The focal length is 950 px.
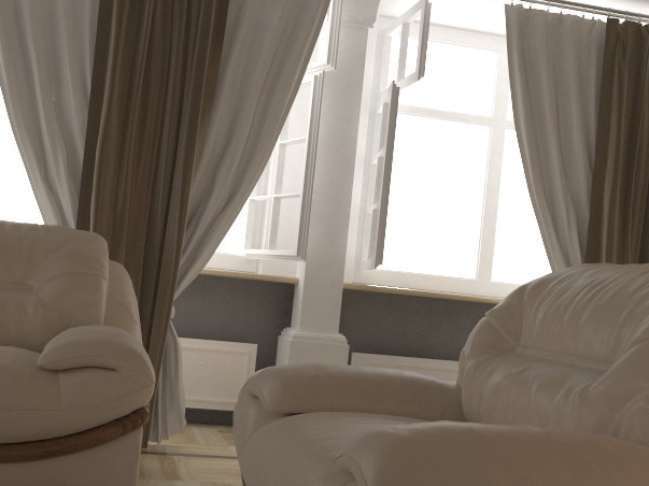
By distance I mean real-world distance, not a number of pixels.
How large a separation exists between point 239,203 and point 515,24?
62.4 inches

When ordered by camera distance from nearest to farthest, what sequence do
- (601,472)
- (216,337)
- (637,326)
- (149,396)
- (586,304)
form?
(601,472), (637,326), (586,304), (149,396), (216,337)

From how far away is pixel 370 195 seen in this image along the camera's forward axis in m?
5.24

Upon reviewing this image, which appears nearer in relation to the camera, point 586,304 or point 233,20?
point 586,304

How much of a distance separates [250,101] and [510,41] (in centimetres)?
131

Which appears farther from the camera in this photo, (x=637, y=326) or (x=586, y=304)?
(x=586, y=304)

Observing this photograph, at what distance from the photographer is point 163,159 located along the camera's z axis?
4.13 meters

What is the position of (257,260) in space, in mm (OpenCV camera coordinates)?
(-360, 96, 5138)

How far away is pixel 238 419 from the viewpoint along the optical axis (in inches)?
97.0

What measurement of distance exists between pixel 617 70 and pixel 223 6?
6.26ft

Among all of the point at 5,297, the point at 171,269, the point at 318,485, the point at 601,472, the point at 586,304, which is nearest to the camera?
the point at 601,472

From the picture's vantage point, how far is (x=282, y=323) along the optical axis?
198 inches

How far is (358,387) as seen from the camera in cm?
238

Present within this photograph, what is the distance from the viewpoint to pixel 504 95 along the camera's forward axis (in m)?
5.49

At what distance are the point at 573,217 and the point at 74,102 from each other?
94.0 inches

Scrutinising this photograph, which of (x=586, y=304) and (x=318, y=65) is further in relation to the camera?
(x=318, y=65)

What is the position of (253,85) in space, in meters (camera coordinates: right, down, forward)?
(-0.32, -0.70, 4.27)

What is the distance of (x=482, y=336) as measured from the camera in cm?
244

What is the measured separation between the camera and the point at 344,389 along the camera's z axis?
7.75 feet

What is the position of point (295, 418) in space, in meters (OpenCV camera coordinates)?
(-0.07, 0.41, 2.19)

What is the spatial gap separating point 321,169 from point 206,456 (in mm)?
1534

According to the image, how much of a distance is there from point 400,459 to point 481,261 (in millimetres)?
4089

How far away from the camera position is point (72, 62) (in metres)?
4.09
